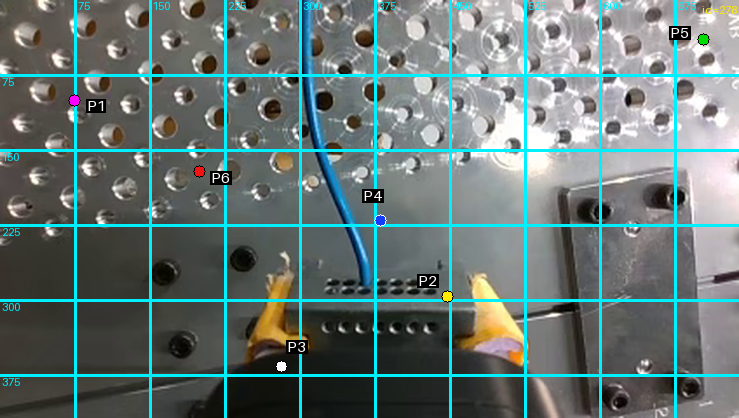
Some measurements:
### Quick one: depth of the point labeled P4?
20.8 centimetres.

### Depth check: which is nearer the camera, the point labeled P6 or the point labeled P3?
The point labeled P3.

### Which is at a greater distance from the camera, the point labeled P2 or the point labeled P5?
The point labeled P5.

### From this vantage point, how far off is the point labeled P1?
19.4 centimetres.

